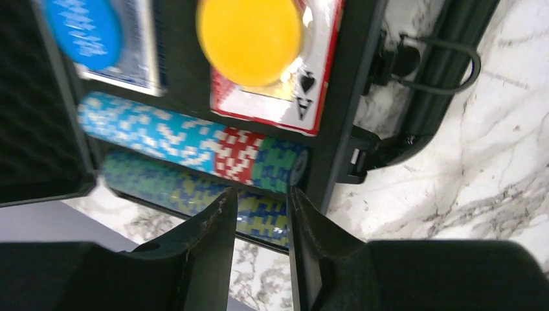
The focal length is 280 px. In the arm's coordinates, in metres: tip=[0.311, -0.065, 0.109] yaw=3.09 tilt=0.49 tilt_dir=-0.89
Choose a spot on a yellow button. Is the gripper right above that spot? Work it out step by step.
Yellow button: pixel (248, 29)
Spot straight below the gripper: (282, 164)
Error right in the image ≈ -0.011 m
Error up in the image ≈ 0.079 m
Image right, in the arm's axes = (cos(yaw), sin(yaw)) = (cos(3.09), sin(3.09)) = (-0.999, 0.052)
Image up, in the arm's axes = (-sin(yaw), cos(yaw)) = (-0.052, -0.999)
Move = error right * image right + error up * image up = -0.011 * (-0.999, 0.052) + 0.079 * (-0.052, -0.999) = (0.007, -0.079) m
Target = tip + move = (0.311, -0.065) + (0.007, -0.079) = (0.318, -0.144) m
Distance to move = sqrt(0.007^2 + (-0.079)^2) = 0.079 m
Lined up (within 0.02 m)? 0.079 >= 0.02, so no
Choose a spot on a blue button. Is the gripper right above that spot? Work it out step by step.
Blue button: pixel (83, 19)
Spot straight below the gripper: (282, 164)
Error right in the image ≈ -0.111 m
Error up in the image ≈ 0.081 m
Image right, in the arm's axes = (cos(yaw), sin(yaw)) = (cos(3.09), sin(3.09)) = (-0.999, 0.052)
Image up, in the arm's axes = (-sin(yaw), cos(yaw)) = (-0.052, -0.999)
Move = error right * image right + error up * image up = -0.111 * (-0.999, 0.052) + 0.081 * (-0.052, -0.999) = (0.107, -0.087) m
Target = tip + move = (0.311, -0.065) + (0.107, -0.087) = (0.418, -0.152) m
Distance to move = sqrt(0.107^2 + (-0.087)^2) = 0.138 m
Lined up (within 0.02 m)? 0.138 >= 0.02, so no
